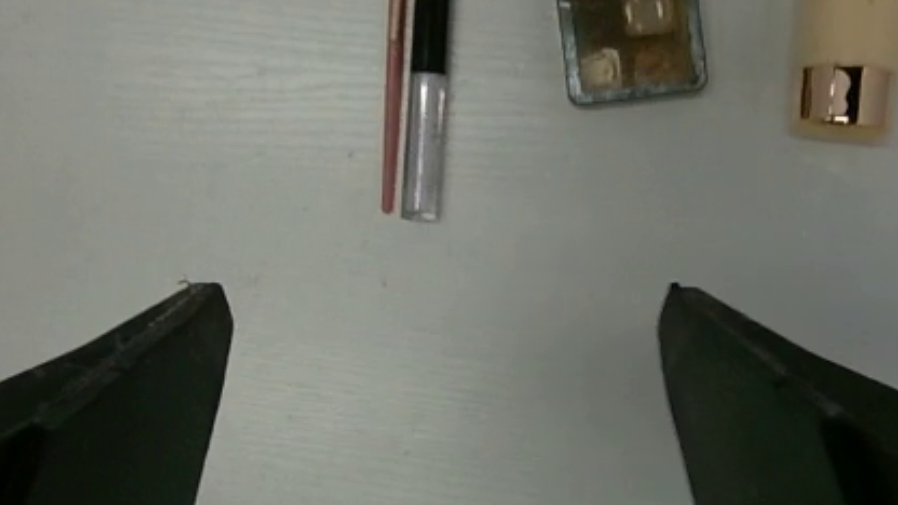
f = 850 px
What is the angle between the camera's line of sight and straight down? ~8 degrees.
